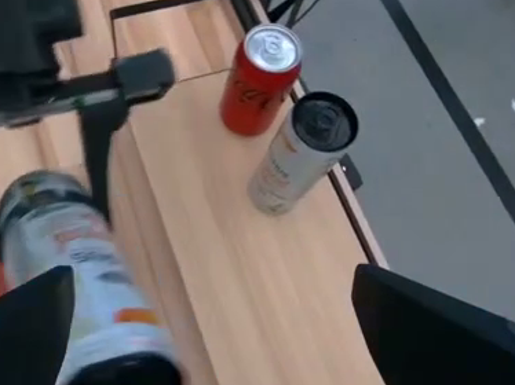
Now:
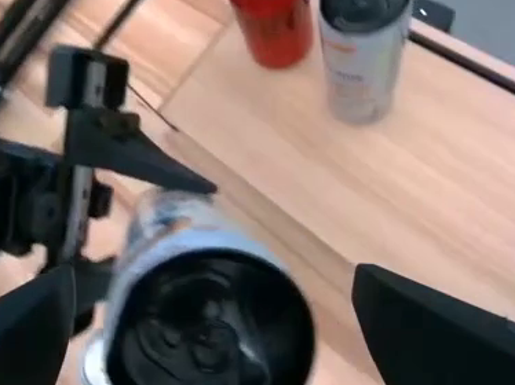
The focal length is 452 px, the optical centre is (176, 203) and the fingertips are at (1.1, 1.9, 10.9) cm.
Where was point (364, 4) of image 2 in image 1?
[321, 126]
